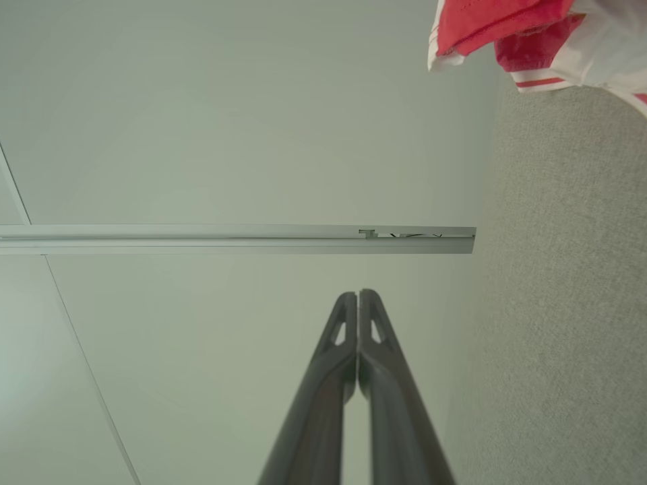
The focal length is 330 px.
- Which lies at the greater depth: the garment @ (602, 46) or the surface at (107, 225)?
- Of the garment @ (602, 46) and the surface at (107, 225), the one farther from the camera is the surface at (107, 225).
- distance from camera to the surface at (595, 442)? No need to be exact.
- From the look of it, the surface at (595, 442) is 6 inches from the camera.
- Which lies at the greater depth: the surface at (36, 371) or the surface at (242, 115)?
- Of the two, the surface at (36, 371) and the surface at (242, 115), the farther is the surface at (36, 371).
